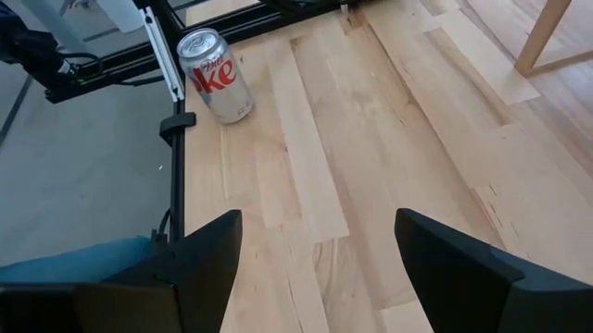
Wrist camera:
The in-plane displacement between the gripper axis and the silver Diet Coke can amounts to 4.6 inches to the left and 2.0 inches up.
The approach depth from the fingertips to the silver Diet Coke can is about 11.3 inches.
